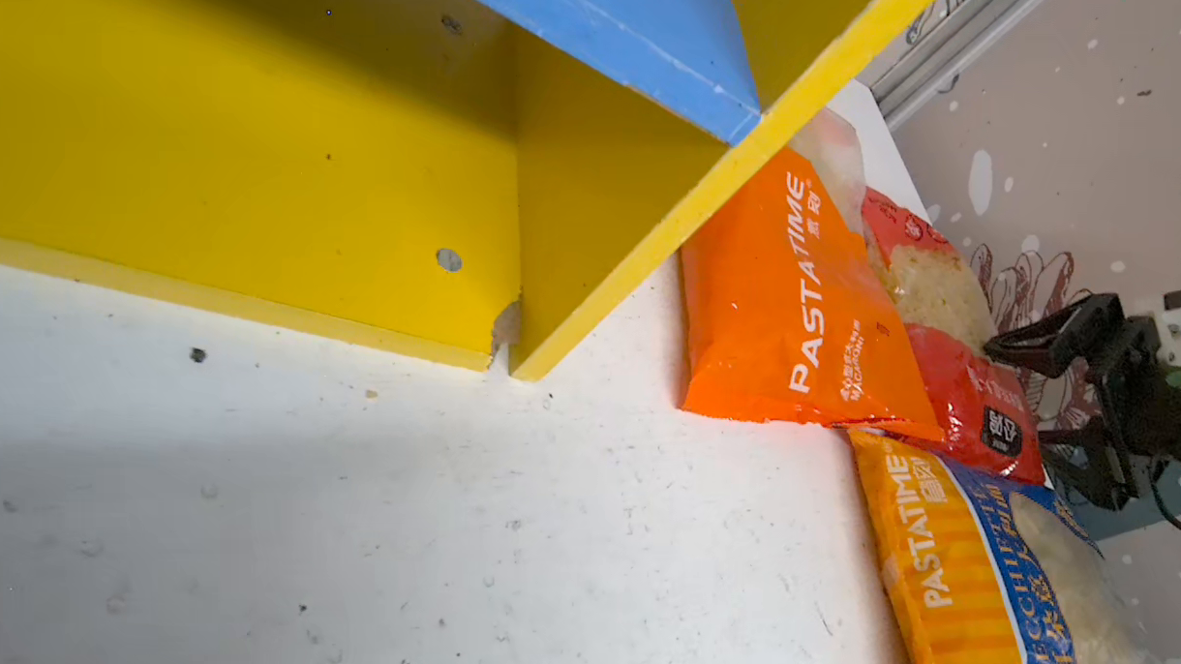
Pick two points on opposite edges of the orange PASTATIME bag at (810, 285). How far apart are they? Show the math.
Actual size ≈ 15.4 cm
Edges: (810, 164), (812, 422)
Size in pixels = √((812 − 810)² + (422 − 164)²) = 258 px
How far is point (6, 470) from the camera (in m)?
0.156
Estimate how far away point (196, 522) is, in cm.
17.6
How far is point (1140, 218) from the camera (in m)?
0.605
